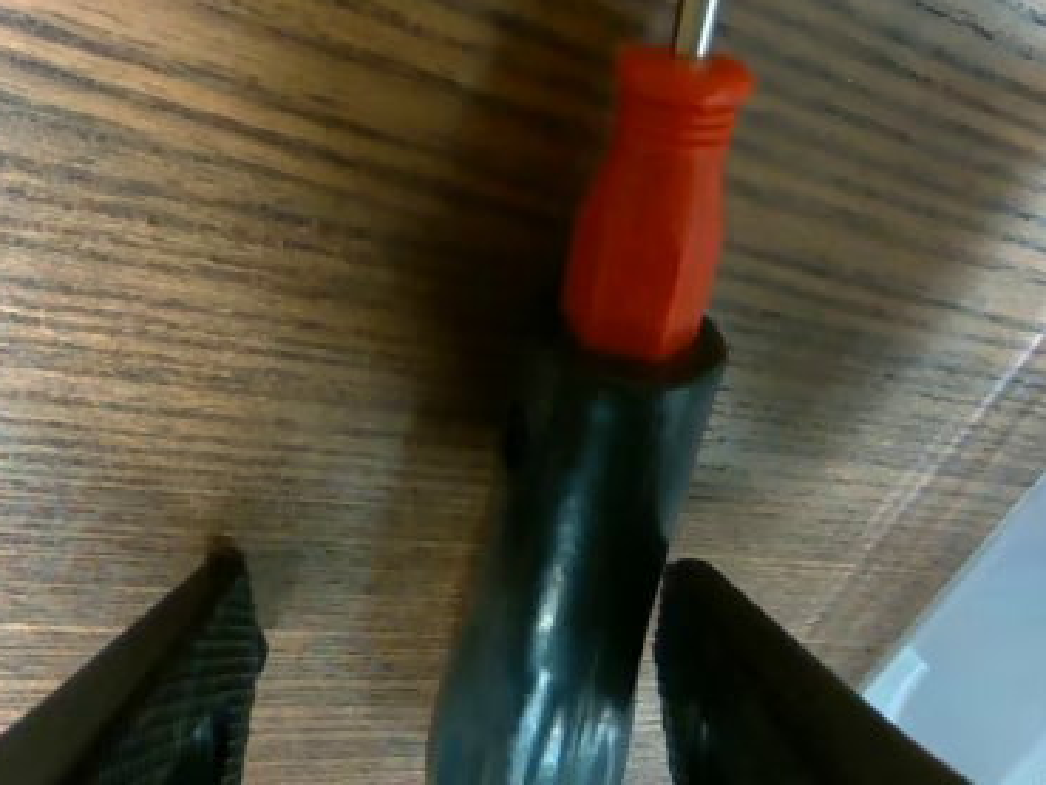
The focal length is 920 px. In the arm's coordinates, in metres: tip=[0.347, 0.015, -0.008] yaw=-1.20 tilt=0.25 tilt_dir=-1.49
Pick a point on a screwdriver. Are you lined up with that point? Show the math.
Screwdriver: at (627, 358)
Spot straight below the gripper: (455, 603)
Gap right in the image ~ 0.014 m
Gap up in the image ~ 0.033 m
Image right, in the arm's axes = (cos(yaw), sin(yaw)) = (cos(-1.20), sin(-1.20)) = (0.362, -0.932)
Image up, in the arm's axes = (-sin(yaw), cos(yaw)) = (0.932, 0.362)
Move = gap right * image right + gap up * image up = 0.014 * (0.362, -0.932) + 0.033 * (0.932, 0.362) = (0.036, -0.001) m
Target = tip + move = (0.347, 0.015) + (0.036, -0.001) = (0.383, 0.014) m
Distance to move = sqrt(0.036**2 + (-0.001)**2) = 0.036 m
Lined up (within 0.02 m)? 0.036 >= 0.02, so no
